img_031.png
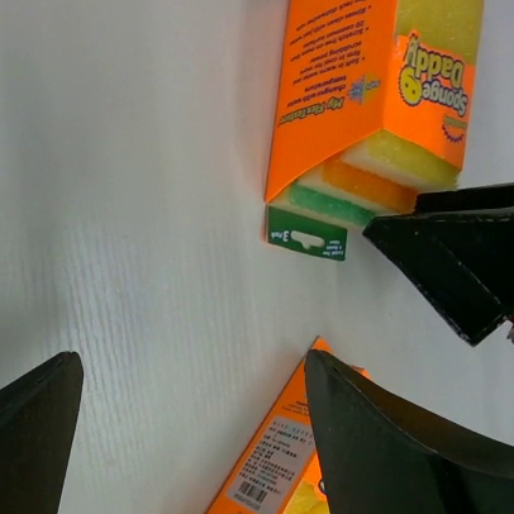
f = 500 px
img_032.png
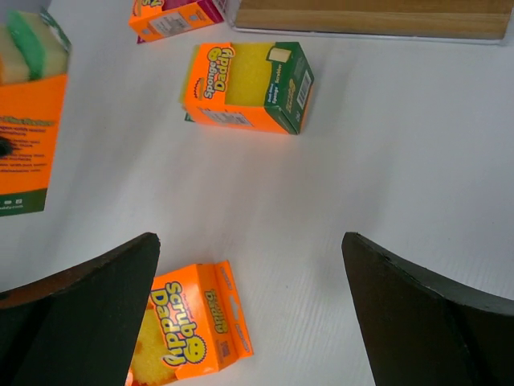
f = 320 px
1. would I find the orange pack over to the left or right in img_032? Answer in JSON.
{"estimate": "left"}
